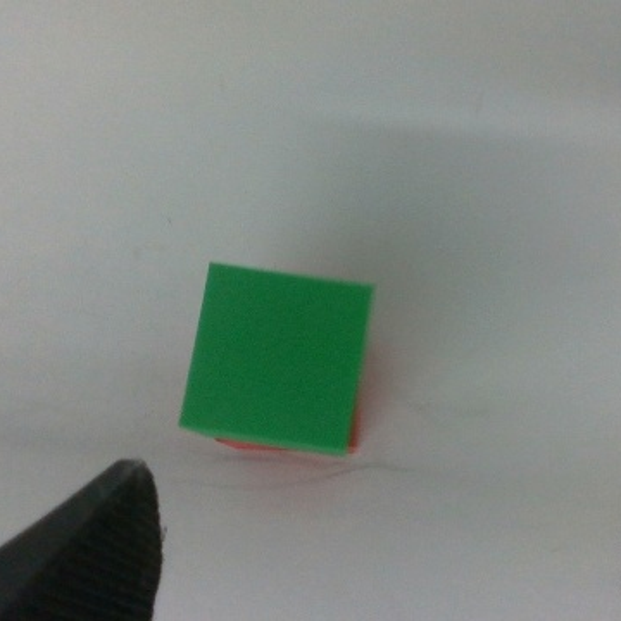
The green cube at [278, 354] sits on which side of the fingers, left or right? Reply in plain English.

In this image, the green cube at [278, 354] sits on the gripper's left.

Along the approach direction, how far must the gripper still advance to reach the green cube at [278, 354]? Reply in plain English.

Looking down the gripper's axis, the fingertips are behind the green cube at [278, 354] by 5in.

